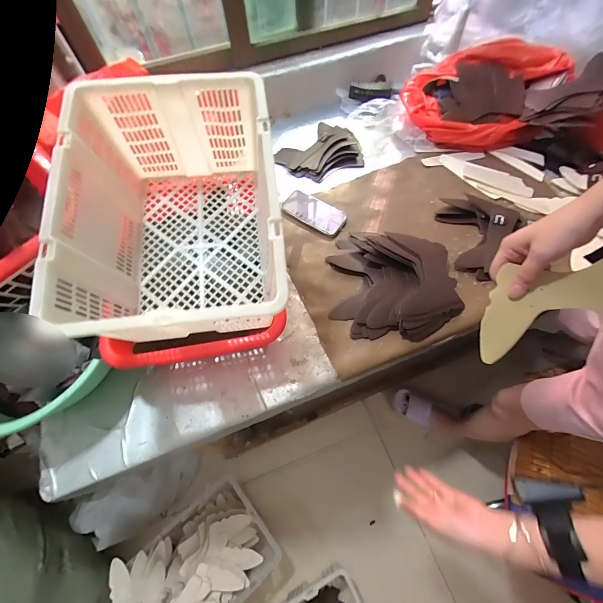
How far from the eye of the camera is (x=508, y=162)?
803 millimetres

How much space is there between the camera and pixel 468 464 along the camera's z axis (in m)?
1.137

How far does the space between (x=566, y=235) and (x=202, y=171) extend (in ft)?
1.983

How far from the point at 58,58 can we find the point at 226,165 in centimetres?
50.5

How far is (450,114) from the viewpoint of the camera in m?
0.808

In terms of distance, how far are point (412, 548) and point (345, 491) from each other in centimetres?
28.4

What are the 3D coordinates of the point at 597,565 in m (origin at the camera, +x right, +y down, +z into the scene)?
(0.321, 0.286, 0.327)

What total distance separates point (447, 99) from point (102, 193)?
2.828 ft

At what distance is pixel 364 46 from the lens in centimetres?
82.6

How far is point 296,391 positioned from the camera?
561mm

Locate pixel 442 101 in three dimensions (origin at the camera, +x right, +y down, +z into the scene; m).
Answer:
(0.380, -0.537, 0.810)

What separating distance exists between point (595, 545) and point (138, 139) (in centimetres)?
85.5

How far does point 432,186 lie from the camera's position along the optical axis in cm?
76.0

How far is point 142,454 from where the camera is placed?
52.5 centimetres

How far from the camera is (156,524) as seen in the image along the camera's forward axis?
3.438 feet

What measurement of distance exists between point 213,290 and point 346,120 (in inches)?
27.29

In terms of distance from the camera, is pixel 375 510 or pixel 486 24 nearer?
pixel 486 24

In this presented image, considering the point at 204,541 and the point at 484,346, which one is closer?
the point at 484,346

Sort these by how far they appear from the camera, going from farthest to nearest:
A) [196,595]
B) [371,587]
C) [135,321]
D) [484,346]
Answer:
[371,587] > [196,595] > [484,346] > [135,321]

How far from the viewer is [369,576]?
1029 millimetres

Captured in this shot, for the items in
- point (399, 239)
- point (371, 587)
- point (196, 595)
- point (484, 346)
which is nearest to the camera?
point (484, 346)

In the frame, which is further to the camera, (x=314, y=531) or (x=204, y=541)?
(x=314, y=531)

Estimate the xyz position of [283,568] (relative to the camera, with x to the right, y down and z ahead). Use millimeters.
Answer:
(-59, 884, 998)
